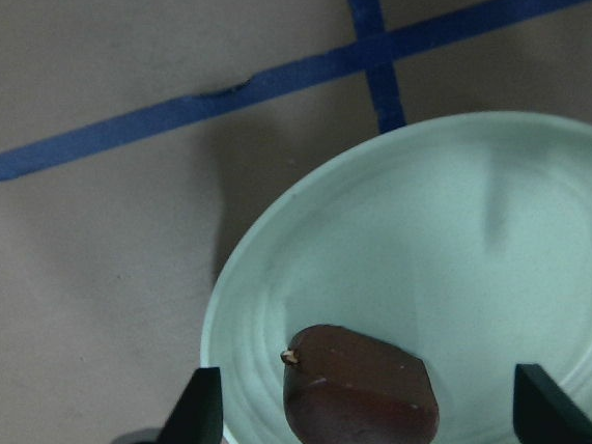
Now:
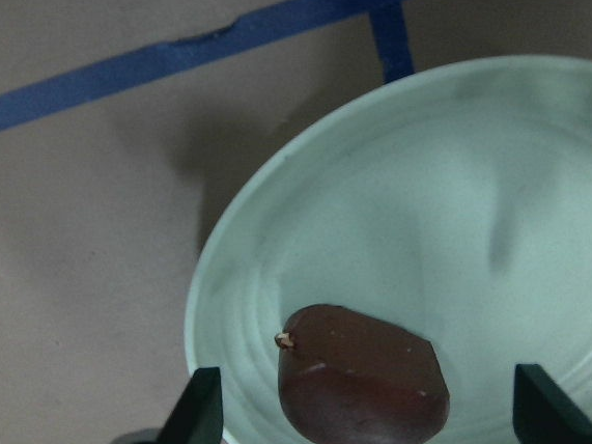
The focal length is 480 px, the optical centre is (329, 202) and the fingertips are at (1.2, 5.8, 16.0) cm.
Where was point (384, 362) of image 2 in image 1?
[379, 377]
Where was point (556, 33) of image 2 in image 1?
[528, 89]
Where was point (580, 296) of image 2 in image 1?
[559, 318]
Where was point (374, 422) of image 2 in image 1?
[371, 433]
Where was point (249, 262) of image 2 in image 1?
[258, 286]
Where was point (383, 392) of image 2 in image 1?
[378, 404]
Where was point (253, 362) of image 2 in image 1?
[260, 377]
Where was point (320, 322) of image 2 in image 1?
[322, 340]
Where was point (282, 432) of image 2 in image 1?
out of view
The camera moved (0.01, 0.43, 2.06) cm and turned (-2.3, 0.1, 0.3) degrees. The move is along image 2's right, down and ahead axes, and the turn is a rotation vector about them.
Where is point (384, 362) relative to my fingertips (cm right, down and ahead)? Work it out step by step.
In image 1: (379, 377)
Lens distortion: small
Corrected for the turn = (379, 377) rotated by (2.3, -0.1, -0.3) degrees = (378, 355)
Parallax in y = 355 - 362 = -7 px, too small to triangulate
Depth by eye ≈ 16.7 cm
Right of the camera = (x - centre x) * depth / focal length = (384 - 329) * 16.7 / 480 = 1.9 cm
Down from the camera = (y - centre y) * depth / focal length = (362 - 202) * 16.7 / 480 = 5.6 cm
From the fingertips = (right, down, depth) - fingertips = (1.9, 5.6, 16.7) - (1.2, 5.8, 16.0) = (0.7, -0.2, 0.7) cm
If I closed now, would that point be between the fingertips? maybe
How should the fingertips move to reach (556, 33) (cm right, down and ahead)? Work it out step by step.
In image 1: (528, 89)
Lens distortion: small
Corrected for the turn = (528, 89) rotated by (2.3, -0.1, -0.3) degrees = (528, 67)
Parallax in y = 67 - 33 = 34 px
Pixels from centre = 67 - 202 = -135 px
Depth = (focal length * move down - pixels from centre * move ahead) / parallax = (480 * 0.43 - (-135) * 2.06) / 34 = (206.4 - (-278.1)) / 34 = 484.5 / 34 = 14.2 cm
Right of the camera = (x - centre x) * depth / focal length = (556 - 329) * 14.2 / 480 = 6.7 cm
Down from the camera = (y - centre y) * depth / focal length = (33 - 202) * 14.2 / 480 = -5.0 cm
From the fingertips = (right, down, depth) - fingertips = (6.7, -5.0, 14.2) - (1.2, 5.8, 16.0) = (5.5, -10.8, -1.8) cm
If I closed now, would that point be between the fingertips? no
